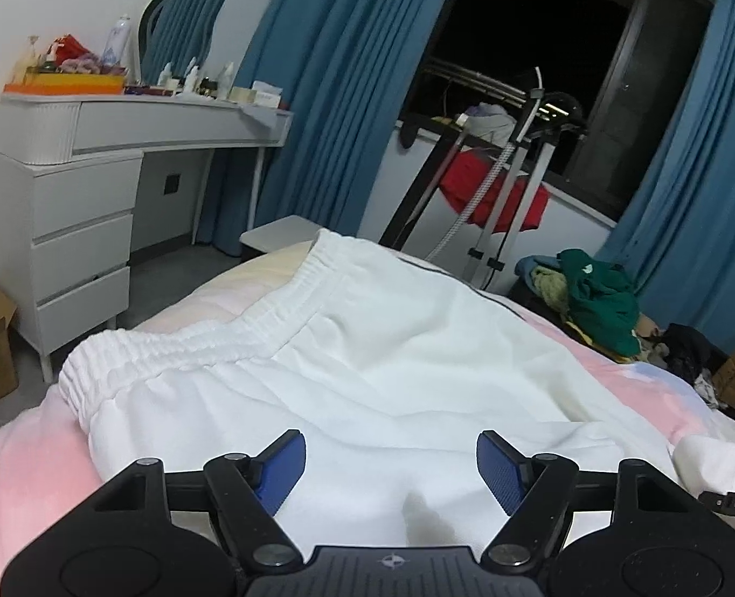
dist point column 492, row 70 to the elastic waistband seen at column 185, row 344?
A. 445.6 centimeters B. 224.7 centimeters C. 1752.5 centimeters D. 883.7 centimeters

B

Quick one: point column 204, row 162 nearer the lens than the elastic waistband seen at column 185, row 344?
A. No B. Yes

A

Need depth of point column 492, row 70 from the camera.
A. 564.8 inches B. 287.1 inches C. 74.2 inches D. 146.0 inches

C

